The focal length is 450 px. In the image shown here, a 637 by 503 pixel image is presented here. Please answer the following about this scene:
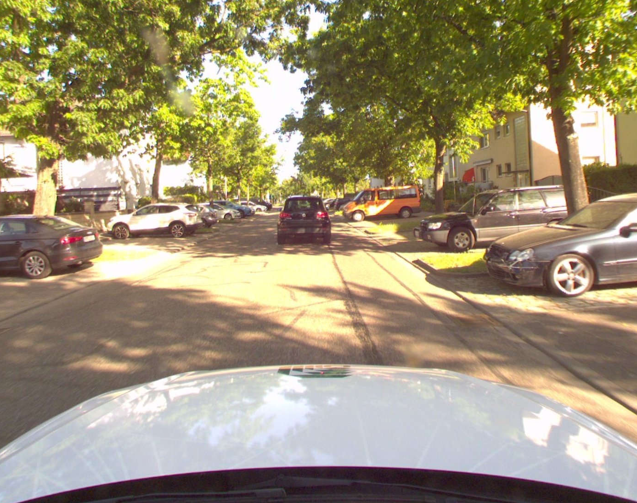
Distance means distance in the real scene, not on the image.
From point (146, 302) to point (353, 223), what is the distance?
19131 mm

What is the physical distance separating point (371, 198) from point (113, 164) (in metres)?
18.7

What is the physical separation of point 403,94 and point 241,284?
35.5 ft

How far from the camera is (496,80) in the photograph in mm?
8695

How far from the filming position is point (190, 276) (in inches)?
361

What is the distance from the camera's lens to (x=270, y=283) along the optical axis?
317 inches

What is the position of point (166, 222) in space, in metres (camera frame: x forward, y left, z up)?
(20.19, 6.97, 1.35)

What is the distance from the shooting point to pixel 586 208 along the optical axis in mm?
7512

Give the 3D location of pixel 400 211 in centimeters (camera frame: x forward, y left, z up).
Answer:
(2749, -505, 251)

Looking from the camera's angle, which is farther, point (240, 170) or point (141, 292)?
point (240, 170)

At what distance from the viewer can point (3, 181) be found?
1811cm

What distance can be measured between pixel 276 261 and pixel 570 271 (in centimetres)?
625

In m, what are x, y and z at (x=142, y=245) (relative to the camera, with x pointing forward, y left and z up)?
(16.38, 6.52, 0.23)

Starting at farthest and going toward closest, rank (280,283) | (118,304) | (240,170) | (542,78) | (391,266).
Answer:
(240,170) → (542,78) → (391,266) → (280,283) → (118,304)

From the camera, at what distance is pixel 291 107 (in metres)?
30.6

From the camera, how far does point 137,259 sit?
1244cm

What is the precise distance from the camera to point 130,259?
485 inches

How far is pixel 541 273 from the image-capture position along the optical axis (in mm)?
6703

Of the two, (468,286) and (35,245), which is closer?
(468,286)

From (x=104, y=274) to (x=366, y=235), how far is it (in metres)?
10.1

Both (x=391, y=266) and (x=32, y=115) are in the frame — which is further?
(x=32, y=115)

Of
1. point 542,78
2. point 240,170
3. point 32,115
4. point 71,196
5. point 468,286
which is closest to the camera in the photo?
point 468,286

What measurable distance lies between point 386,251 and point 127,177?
27387mm
